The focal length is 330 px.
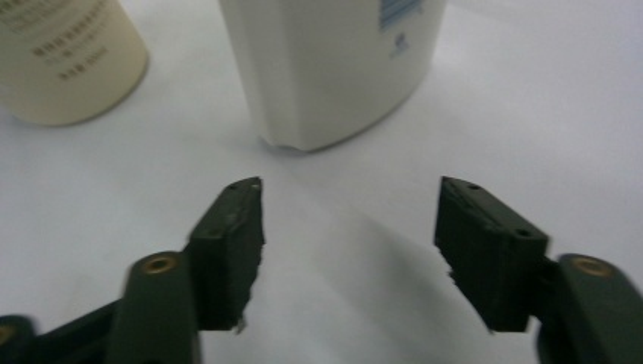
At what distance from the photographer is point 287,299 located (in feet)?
0.397

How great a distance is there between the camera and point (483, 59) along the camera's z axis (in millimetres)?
172

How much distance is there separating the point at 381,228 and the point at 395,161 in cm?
3.2

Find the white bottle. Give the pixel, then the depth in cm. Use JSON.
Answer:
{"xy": [334, 69], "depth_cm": 11.7}

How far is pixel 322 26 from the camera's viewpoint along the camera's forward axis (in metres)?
0.102

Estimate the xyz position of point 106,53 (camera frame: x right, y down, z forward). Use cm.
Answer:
(-10.4, -6.2, 15.9)

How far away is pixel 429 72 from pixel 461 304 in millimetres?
114

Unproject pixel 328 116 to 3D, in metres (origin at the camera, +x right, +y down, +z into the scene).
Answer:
(0.003, -0.027, 0.135)

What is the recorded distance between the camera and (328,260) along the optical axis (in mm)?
127

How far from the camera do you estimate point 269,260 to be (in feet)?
0.423

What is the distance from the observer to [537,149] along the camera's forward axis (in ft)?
0.471

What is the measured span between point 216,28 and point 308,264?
0.159 m

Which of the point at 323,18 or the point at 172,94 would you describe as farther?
the point at 172,94

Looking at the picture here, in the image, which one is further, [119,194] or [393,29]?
[119,194]

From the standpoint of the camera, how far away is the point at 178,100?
0.573ft

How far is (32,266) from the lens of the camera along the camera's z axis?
13.5cm

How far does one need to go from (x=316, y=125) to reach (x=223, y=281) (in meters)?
0.084

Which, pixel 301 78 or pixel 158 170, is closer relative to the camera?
pixel 301 78
